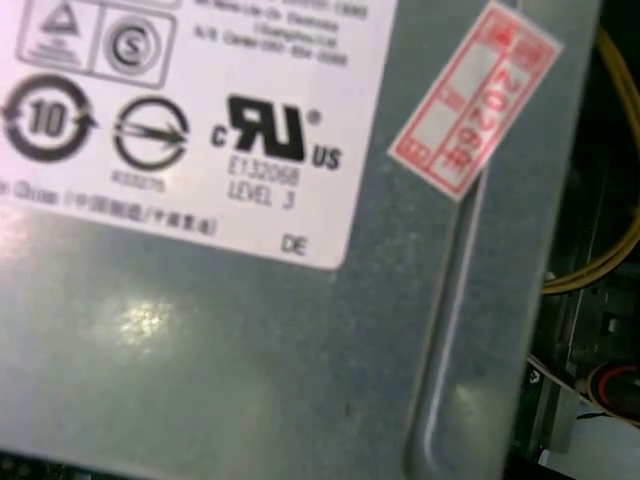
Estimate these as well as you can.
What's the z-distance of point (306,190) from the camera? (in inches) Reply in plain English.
From the lens, point (306,190) is about 1.2 in away.
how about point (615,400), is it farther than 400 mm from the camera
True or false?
False.
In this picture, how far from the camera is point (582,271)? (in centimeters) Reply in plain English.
Along the camera's viewing axis, point (582,271) is 11.9 cm out.
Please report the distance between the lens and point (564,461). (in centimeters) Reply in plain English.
The range from the camera to point (564,461) is 18.5 cm.
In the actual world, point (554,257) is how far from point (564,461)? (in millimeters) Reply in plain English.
The distance of point (554,257) from point (564,461) is about 97 mm.
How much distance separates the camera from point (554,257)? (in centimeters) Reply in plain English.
The distance from the camera to point (554,257) is 18.4 cm.
